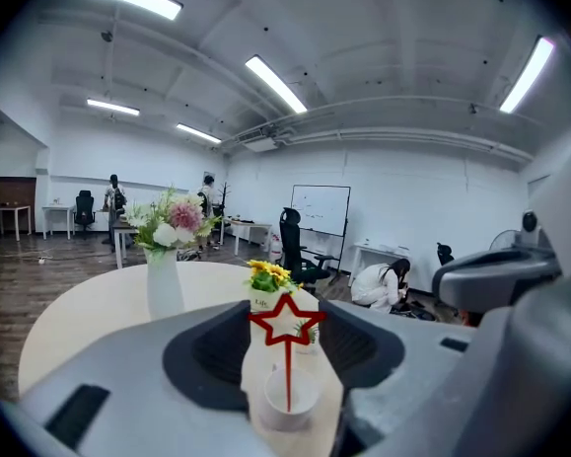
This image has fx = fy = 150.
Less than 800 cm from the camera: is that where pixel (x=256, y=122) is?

yes

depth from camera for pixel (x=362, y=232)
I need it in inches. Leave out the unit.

106.5

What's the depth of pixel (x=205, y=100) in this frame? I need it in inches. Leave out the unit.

97.3

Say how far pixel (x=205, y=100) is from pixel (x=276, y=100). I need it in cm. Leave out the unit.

162.4

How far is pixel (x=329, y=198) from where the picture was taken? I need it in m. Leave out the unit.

2.684

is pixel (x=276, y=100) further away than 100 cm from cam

yes

